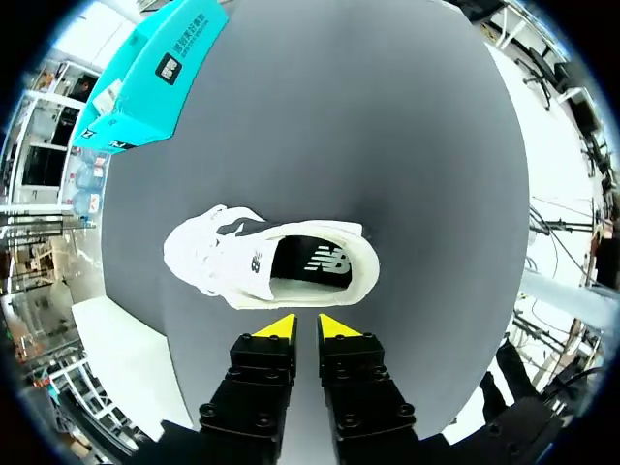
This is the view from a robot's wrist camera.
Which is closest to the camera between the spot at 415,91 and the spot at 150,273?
spot at 415,91
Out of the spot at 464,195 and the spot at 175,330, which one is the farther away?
spot at 175,330
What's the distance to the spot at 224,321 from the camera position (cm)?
29.4
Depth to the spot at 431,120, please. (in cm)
23.2
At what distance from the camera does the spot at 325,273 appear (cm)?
22.5
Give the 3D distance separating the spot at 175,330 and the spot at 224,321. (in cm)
13.7
